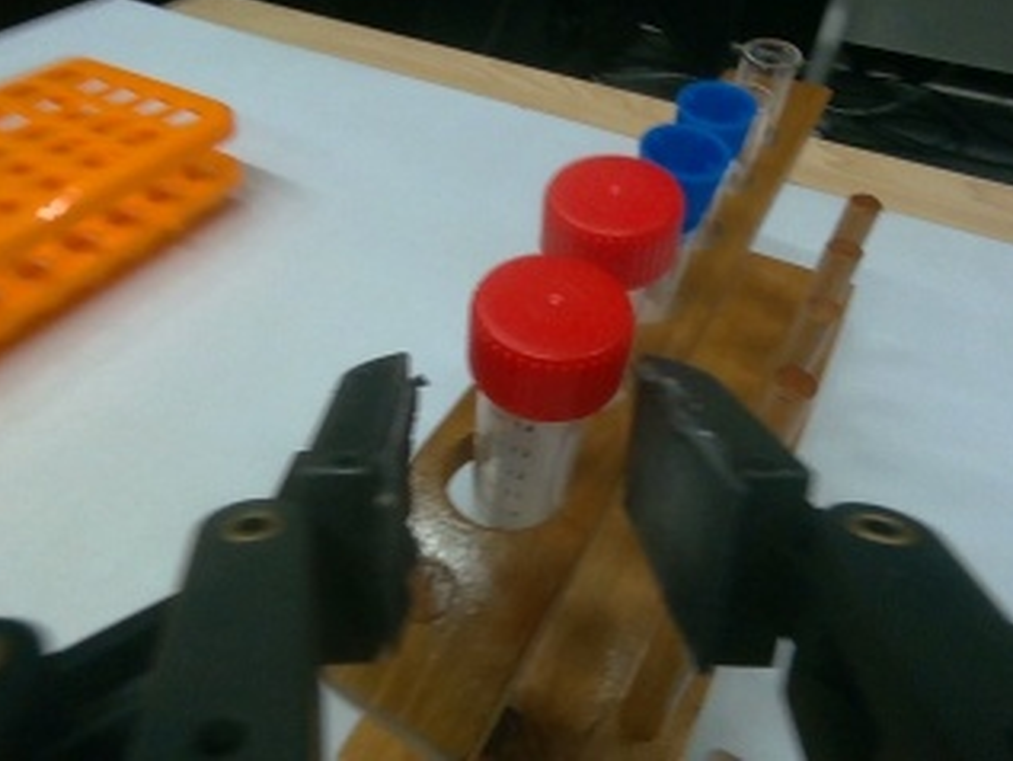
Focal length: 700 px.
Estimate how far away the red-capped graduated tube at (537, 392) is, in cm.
7.3
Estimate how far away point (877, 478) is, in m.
0.223
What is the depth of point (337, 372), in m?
0.264
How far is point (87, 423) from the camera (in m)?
0.249
